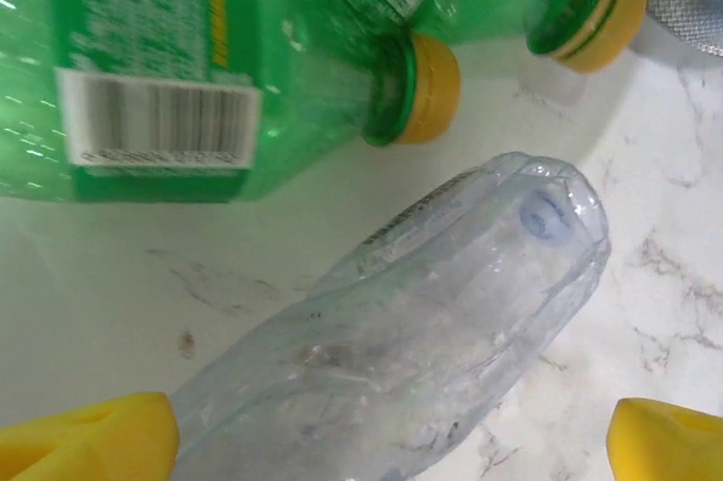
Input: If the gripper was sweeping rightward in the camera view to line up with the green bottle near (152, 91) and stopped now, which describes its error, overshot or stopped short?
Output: overshot
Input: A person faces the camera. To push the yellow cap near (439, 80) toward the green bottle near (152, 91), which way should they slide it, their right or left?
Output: right
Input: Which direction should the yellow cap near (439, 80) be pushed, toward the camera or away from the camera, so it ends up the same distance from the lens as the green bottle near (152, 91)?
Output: toward the camera
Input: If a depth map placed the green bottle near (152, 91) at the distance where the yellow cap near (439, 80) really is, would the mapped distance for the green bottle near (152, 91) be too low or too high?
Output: too high
